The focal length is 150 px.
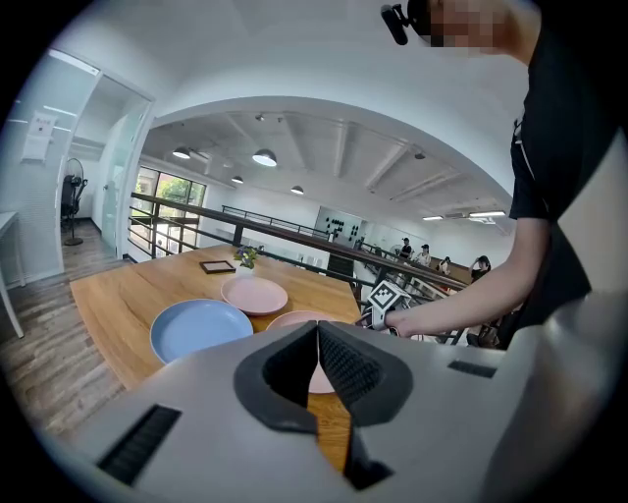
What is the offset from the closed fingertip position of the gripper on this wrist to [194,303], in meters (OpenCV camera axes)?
(-0.359, 0.106, 0.244)

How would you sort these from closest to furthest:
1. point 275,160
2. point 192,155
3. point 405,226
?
point 275,160 < point 192,155 < point 405,226

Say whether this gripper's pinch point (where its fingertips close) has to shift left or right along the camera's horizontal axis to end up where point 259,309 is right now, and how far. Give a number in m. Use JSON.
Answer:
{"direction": "left", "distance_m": 0.197}

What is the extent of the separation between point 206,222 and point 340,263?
6094 mm

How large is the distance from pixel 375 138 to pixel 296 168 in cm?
336.6

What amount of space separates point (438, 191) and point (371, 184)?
2306 millimetres

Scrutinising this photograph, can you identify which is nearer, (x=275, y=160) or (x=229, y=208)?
(x=275, y=160)

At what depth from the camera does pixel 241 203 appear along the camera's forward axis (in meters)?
6.091

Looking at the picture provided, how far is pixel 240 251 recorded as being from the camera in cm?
61.5

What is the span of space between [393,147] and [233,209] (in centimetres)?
649.7

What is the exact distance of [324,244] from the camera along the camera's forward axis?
3.654 feet

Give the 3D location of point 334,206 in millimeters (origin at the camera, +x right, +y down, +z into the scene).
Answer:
(824, -1718, 5859)

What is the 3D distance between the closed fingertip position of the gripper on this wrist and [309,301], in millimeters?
575

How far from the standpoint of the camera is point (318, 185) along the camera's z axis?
5.689 meters

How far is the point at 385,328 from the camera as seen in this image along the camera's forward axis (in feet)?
1.013

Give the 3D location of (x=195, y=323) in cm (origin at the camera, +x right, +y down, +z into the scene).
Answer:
(-31.5, 20.0, 30.9)

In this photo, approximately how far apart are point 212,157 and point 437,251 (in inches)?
345.85

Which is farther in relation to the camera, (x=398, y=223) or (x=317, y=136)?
(x=398, y=223)

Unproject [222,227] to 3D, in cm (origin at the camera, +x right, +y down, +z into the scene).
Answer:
(-403.0, -95.2, 589.5)

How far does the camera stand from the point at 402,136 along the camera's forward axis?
104.4cm

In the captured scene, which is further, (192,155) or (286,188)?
(286,188)

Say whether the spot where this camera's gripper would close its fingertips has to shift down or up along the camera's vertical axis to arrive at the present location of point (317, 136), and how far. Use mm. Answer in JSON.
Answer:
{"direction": "up", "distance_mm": 3079}

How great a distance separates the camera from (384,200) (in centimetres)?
560.7

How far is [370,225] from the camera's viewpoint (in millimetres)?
6048

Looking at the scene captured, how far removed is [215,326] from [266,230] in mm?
897

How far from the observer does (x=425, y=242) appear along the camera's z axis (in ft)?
18.836

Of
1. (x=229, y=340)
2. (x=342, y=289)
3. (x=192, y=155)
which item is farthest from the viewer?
(x=192, y=155)
